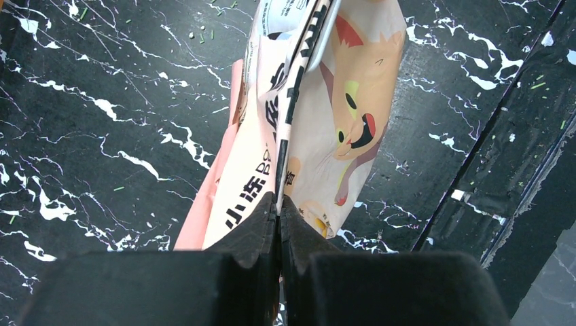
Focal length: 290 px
In this photo, of the point at (59, 138) and the point at (384, 85), the more distant one is the point at (59, 138).
Comparing the point at (350, 36) and the point at (201, 53), the more distant object is the point at (201, 53).
Relative to the camera, the point at (503, 111) sits at a depth of 0.28 metres.
